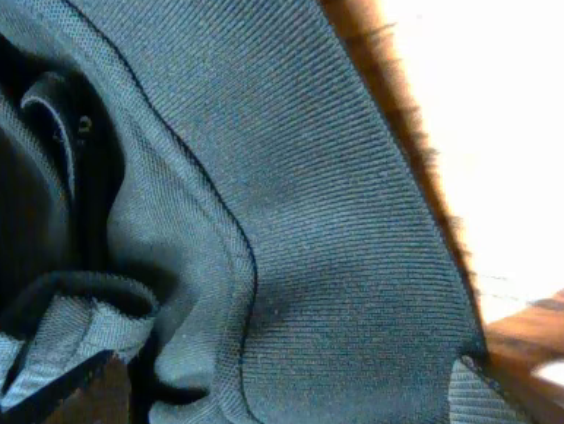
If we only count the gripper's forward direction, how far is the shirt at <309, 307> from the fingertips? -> The approach depth from the fingertips to the shirt at <309, 307> is about 0.8 inches.
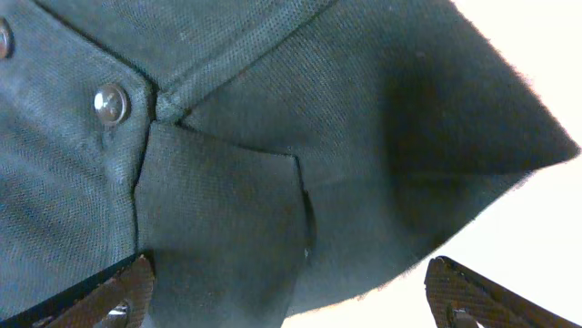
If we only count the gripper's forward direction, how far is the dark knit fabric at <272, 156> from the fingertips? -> The approach depth from the fingertips to the dark knit fabric at <272, 156> is about 0.9 inches.
